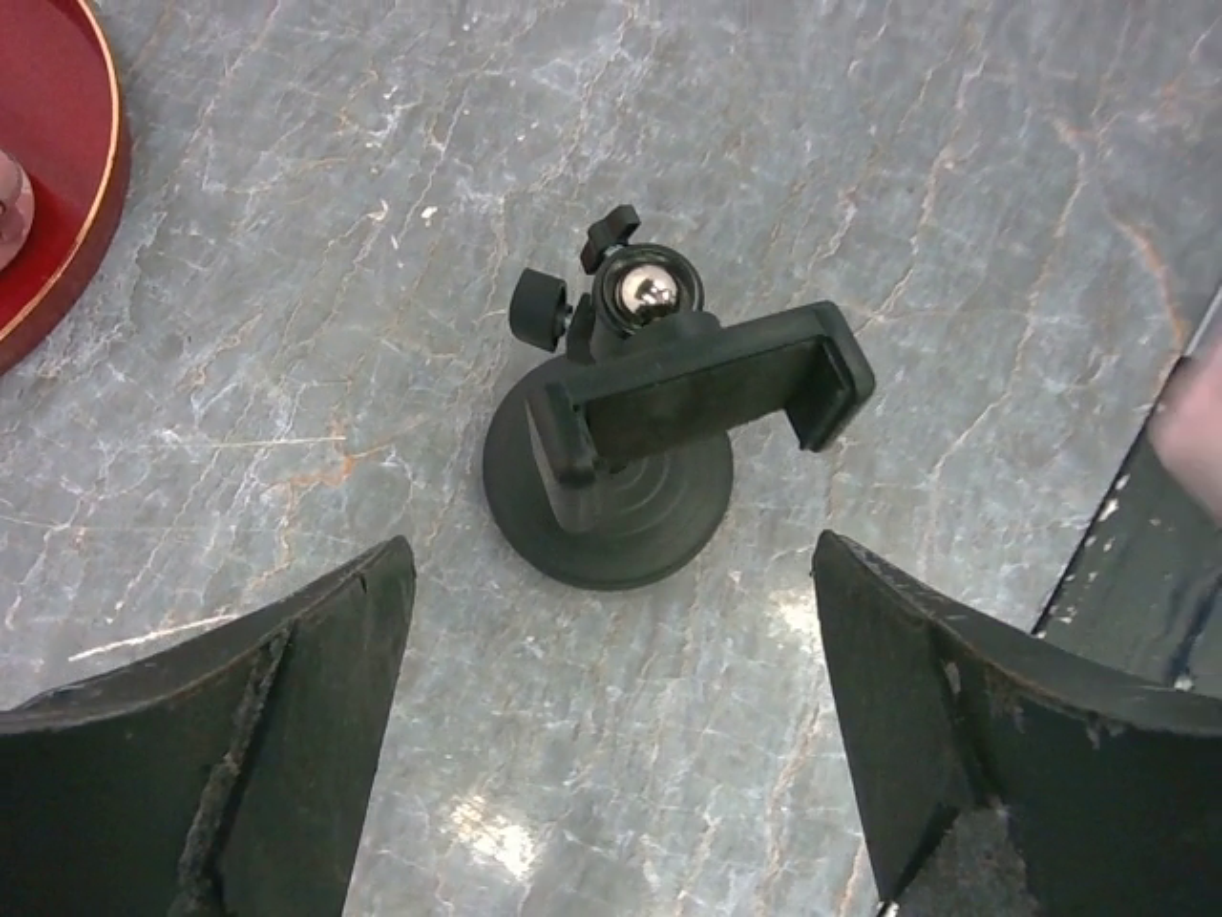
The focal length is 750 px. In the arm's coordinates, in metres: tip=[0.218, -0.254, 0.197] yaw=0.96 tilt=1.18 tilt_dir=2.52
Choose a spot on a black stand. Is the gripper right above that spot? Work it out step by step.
Black stand: pixel (663, 371)
Where the gripper would land: (605, 632)
Gap right in the picture: about 0.010 m
Gap up in the picture: about 0.038 m
Picture right, in the arm's axes = (cos(yaw), sin(yaw)) = (cos(0.96), sin(0.96)) = (0.574, 0.819)
Picture up, in the arm's axes = (-sin(yaw), cos(yaw)) = (-0.819, 0.574)
Move = gap right * picture right + gap up * picture up = 0.010 * (0.574, 0.819) + 0.038 * (-0.819, 0.574) = (-0.025, 0.030) m
New position = tip + move = (0.218, -0.254) + (-0.025, 0.030) = (0.193, -0.224) m
Length of the move = sqrt((-0.025)^2 + 0.030^2) = 0.039 m
Lined up (within 0.02 m)? 0.039 >= 0.02, so no
